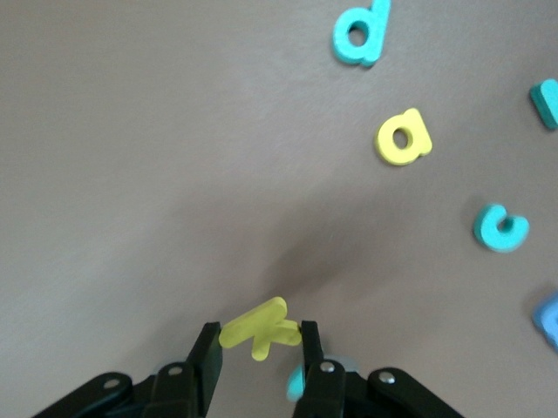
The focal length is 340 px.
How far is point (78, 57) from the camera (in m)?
0.172
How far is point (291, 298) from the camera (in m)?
0.191
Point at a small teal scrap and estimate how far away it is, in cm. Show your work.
Location: (543, 91)
Endpoints: (544, 81), (544, 124)
Apparent size = 124 - 81 = 43 px
Actual size ≈ 2.2 cm
Distance from the camera = focal length * actual size / apparent size = 340 * 2.2 / 43 = 17.4 cm
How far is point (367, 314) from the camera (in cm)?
19.3
